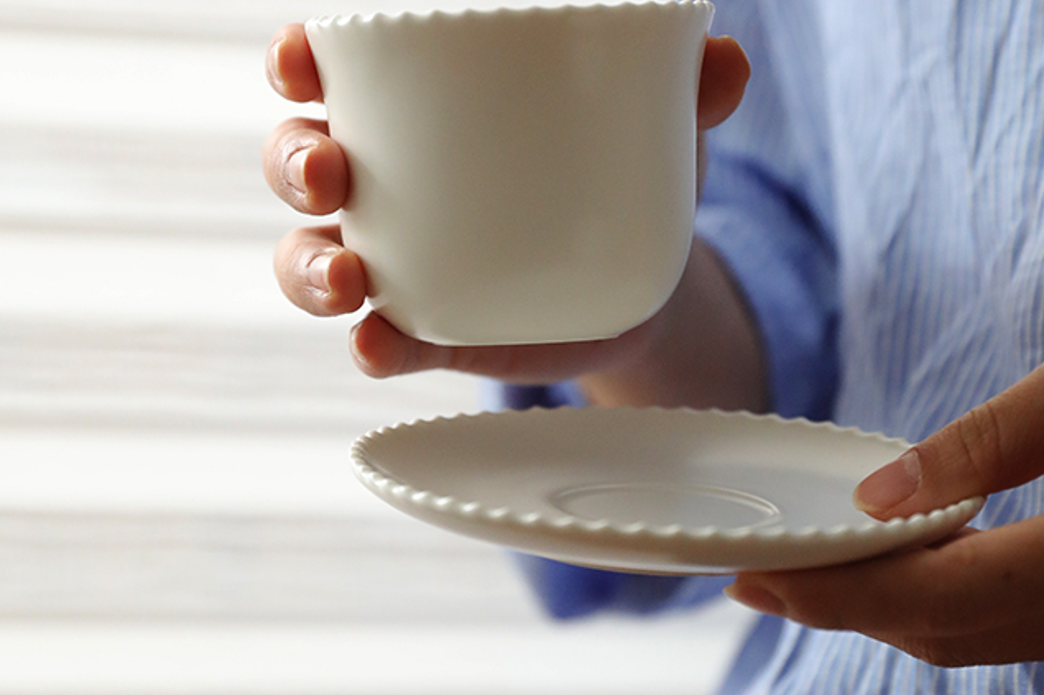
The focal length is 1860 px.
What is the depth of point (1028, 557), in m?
0.384
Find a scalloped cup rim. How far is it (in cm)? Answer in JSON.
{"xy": [500, 12], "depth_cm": 39.2}
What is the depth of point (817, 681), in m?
0.536
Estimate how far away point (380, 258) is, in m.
0.434
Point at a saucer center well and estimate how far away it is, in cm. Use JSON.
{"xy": [666, 505], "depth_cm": 43.5}
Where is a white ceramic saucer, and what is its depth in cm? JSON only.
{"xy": [648, 487], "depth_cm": 45.0}
